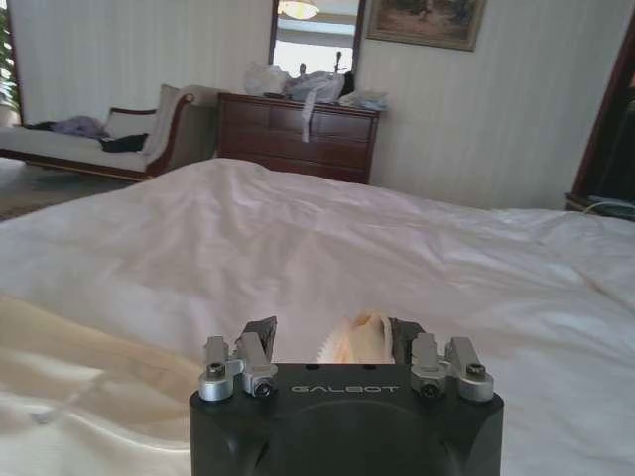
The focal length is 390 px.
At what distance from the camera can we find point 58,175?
3.489 meters

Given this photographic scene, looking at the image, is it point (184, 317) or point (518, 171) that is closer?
point (184, 317)

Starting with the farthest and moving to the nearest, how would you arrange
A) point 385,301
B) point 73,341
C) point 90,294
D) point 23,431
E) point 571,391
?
point 385,301 > point 90,294 > point 571,391 > point 73,341 > point 23,431

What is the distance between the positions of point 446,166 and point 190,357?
10.286ft

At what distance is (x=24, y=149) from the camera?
2.947 m

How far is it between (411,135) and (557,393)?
2.999 m

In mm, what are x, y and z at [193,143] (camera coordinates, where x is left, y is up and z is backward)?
(919, 751, -2997)

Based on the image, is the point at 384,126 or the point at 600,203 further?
the point at 384,126

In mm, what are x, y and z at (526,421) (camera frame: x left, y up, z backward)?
(-192, -163, -346)

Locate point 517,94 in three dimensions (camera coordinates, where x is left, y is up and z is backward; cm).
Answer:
(-155.3, 110.8, -292.7)

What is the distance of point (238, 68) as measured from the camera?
3.227 m

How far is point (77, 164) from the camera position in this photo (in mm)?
2886

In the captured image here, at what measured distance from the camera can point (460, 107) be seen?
3025mm

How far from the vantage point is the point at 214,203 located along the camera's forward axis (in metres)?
0.919

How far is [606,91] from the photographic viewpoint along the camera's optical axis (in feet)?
9.075

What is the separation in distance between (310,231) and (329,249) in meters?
0.106

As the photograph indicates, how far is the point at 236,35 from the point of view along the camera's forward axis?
3150 millimetres

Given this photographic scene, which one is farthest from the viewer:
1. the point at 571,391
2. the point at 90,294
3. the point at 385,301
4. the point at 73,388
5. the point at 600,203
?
the point at 600,203

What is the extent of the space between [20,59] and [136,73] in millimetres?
1149

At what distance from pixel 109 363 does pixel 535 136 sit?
3.405 metres

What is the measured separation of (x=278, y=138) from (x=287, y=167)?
0.217m

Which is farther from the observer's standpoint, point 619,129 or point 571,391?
point 619,129

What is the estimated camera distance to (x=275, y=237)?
0.736m
